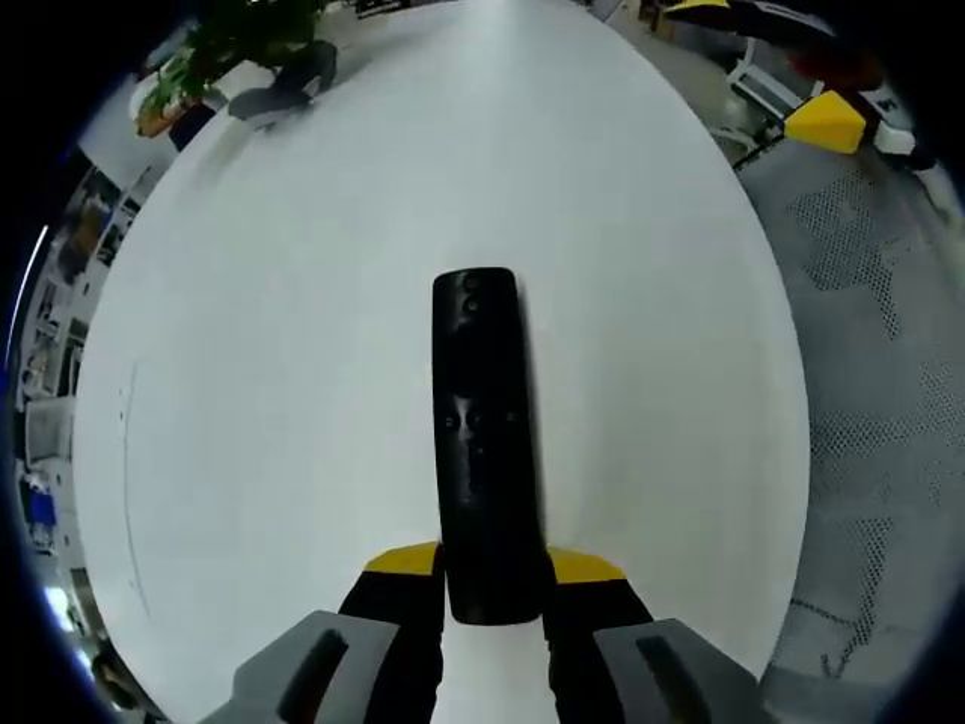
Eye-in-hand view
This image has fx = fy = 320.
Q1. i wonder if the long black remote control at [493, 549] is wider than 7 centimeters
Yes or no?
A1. no

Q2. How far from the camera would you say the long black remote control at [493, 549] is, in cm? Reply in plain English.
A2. It's roughly 10.3 centimeters from the lens.

